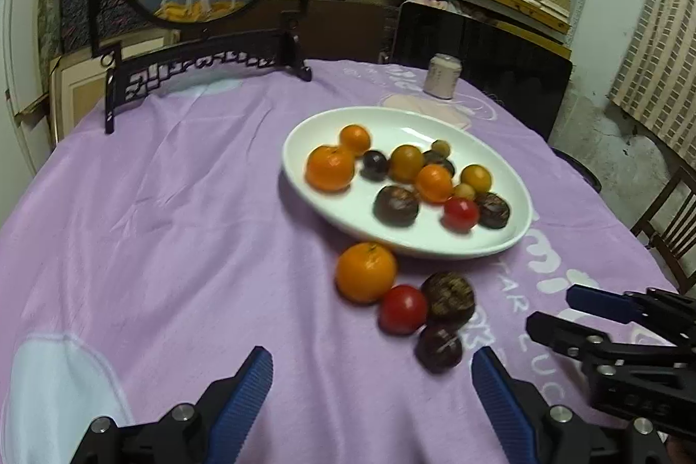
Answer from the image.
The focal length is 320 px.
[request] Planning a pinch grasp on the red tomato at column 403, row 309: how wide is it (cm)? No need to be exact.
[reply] About 3 cm
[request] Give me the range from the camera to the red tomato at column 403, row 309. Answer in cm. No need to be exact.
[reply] About 19 cm
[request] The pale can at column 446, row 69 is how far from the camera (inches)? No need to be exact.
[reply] About 21 in
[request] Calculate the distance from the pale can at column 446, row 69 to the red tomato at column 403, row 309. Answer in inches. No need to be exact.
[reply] About 22 in
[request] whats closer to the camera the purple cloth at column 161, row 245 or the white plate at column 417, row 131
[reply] The purple cloth
